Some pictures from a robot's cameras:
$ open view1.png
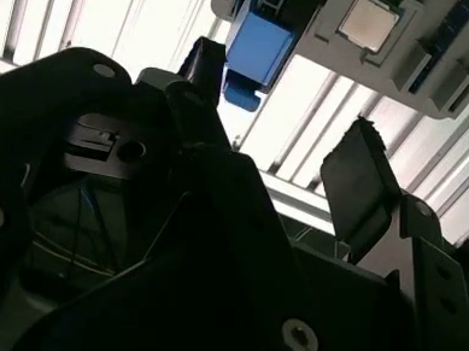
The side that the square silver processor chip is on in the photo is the right.
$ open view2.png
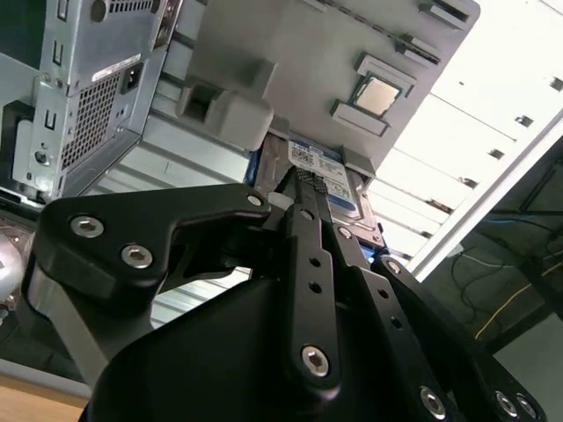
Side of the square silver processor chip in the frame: right.
